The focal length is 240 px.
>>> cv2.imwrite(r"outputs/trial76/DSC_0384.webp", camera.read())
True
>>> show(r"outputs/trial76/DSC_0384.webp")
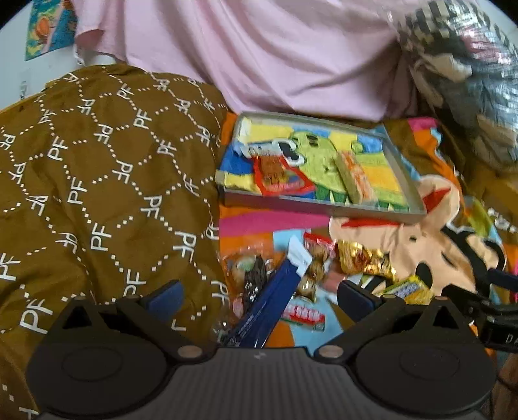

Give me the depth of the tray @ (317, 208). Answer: 35.1 cm
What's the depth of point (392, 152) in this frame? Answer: 47.1 cm
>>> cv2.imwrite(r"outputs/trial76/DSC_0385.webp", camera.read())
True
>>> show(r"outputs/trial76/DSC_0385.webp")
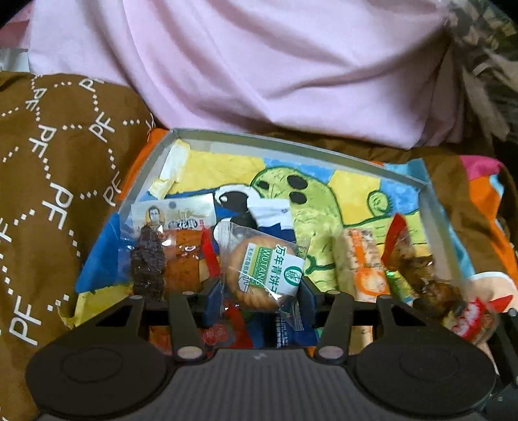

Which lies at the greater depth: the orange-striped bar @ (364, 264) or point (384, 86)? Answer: point (384, 86)
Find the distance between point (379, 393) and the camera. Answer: 4.0 cm
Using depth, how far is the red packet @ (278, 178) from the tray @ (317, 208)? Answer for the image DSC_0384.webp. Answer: 7.7 cm
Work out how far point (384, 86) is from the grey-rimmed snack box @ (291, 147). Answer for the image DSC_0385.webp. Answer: 24.7 cm
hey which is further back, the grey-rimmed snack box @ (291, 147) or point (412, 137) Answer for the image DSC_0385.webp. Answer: point (412, 137)
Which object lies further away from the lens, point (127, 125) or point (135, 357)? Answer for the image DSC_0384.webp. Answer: point (127, 125)
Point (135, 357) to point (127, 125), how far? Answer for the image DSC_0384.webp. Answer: 35.4 cm
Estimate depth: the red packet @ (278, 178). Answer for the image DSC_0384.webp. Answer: 36.9 cm
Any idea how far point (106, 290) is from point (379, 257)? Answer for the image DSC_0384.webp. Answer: 36.8 cm
